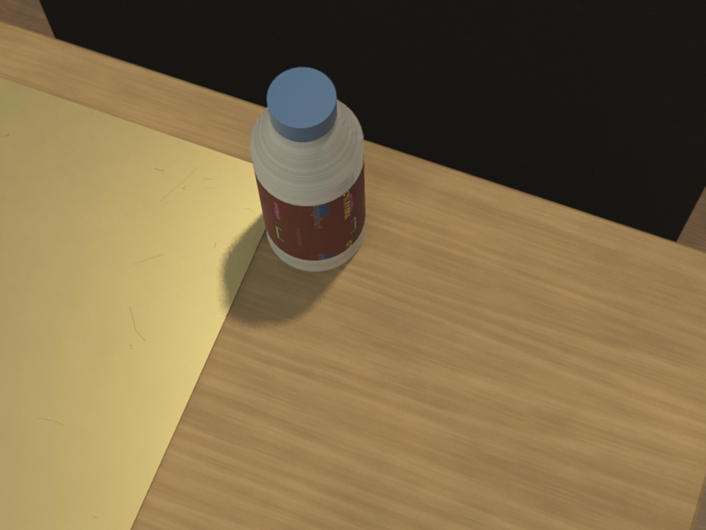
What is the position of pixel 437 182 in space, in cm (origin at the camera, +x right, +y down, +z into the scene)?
(4.5, -4.4, 69.7)

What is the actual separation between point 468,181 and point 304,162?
5.70 inches

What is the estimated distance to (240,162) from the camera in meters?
0.701

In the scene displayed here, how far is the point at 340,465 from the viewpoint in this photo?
0.639m

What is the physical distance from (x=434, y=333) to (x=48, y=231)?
210mm

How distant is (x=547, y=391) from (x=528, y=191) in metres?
0.856

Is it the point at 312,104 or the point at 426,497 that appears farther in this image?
the point at 426,497

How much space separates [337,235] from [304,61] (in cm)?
79.7

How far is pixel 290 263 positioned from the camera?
2.216 ft

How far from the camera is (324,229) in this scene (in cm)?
62.8

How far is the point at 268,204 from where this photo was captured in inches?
24.39

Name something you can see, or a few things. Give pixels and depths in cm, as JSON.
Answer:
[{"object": "bottle", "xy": [309, 171], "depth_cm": 58.1}]

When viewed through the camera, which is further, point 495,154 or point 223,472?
point 495,154

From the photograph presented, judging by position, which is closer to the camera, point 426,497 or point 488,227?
point 426,497

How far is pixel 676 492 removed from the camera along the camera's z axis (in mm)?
631

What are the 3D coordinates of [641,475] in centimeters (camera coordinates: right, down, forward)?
(14.0, 10.2, 63.4)

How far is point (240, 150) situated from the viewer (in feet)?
2.316

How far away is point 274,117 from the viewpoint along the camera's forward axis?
558 millimetres
